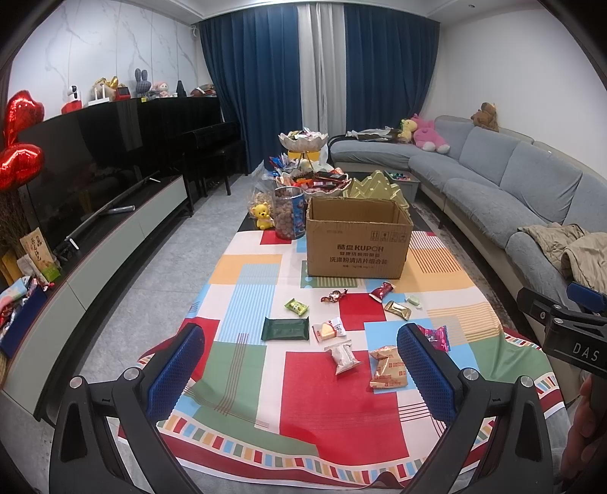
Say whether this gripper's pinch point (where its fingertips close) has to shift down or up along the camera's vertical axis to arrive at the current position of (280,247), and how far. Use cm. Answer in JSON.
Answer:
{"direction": "up", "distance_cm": 6.6}

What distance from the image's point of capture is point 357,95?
2.30 meters

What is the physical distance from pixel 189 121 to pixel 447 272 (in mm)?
2465

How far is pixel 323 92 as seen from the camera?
7.426 feet

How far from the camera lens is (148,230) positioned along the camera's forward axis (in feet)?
4.27

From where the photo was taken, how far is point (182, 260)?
1375mm

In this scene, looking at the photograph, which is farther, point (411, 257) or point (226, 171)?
point (226, 171)

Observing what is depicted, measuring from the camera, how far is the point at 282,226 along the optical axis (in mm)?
694

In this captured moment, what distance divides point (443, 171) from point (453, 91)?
5.783 ft

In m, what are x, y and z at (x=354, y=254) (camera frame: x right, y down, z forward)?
(0.120, -0.010, 0.512)

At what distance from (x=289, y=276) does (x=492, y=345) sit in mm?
518

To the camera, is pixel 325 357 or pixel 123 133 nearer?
pixel 325 357

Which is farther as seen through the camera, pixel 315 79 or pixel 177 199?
pixel 315 79

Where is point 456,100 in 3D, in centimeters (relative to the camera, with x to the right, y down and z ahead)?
(192.7, -195.0, 191.1)

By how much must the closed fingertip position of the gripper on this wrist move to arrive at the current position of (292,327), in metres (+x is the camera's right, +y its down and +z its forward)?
(-0.016, 0.099, 0.308)

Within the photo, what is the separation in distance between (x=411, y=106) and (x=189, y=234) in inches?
115.15

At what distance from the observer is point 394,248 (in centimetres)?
49.0

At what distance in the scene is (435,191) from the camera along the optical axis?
5.021ft

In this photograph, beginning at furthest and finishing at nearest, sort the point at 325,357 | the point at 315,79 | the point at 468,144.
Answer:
1. the point at 315,79
2. the point at 468,144
3. the point at 325,357

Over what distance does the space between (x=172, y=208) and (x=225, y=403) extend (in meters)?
1.65

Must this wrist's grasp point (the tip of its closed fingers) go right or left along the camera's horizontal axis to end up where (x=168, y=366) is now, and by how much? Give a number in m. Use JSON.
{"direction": "left", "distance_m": 0.050}

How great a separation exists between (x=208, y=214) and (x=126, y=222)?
88.6 cm

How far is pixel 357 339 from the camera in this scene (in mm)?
418

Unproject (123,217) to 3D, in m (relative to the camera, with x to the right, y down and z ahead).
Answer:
(-1.059, -0.243, 1.080)

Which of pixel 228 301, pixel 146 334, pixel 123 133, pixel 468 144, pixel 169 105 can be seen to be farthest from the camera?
pixel 468 144

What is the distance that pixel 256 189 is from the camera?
0.78 meters

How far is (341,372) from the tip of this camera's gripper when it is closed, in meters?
0.27
